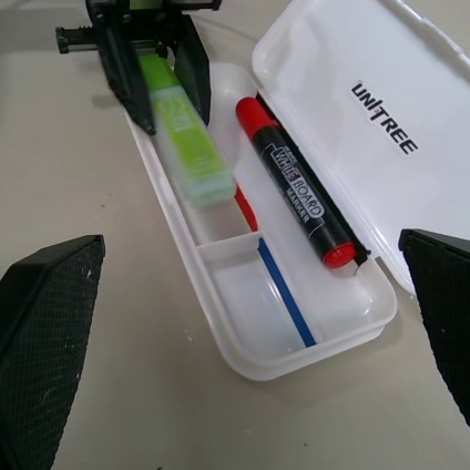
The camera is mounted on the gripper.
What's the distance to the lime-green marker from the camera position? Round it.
~0.23 metres
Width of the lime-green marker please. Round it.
~0.03 metres
